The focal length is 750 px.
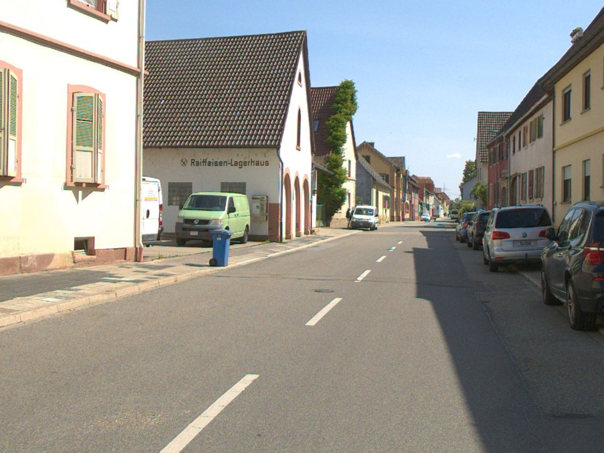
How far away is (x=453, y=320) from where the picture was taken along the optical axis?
10758 millimetres

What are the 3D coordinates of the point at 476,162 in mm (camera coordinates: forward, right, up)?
(78078, 18218, 6336)

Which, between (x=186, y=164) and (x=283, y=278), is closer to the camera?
(x=283, y=278)

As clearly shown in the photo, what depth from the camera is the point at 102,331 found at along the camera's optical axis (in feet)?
29.9

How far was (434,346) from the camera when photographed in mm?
8611

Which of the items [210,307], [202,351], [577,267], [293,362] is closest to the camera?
[293,362]

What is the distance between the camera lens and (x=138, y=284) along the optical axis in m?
13.8

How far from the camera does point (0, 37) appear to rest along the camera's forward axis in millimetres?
13746

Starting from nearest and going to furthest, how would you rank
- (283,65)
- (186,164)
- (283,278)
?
1. (283,278)
2. (186,164)
3. (283,65)

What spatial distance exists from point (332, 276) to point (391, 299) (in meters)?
4.15

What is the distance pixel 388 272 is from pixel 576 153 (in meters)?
12.8

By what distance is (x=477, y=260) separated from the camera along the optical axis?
24267 mm

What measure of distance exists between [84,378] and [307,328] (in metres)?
3.44

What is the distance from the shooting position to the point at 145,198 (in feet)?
68.9

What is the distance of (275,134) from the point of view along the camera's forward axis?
32054 mm

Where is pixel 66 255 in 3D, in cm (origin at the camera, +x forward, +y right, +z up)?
(1583, -500, -60)

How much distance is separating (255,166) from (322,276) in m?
16.2

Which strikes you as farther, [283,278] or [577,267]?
[283,278]

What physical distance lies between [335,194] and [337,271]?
3804cm

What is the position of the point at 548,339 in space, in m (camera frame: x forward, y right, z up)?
(9.31, 3.05, -1.33)

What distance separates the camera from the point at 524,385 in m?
6.88

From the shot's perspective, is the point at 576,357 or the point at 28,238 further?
the point at 28,238

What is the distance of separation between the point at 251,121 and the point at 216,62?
5.93m
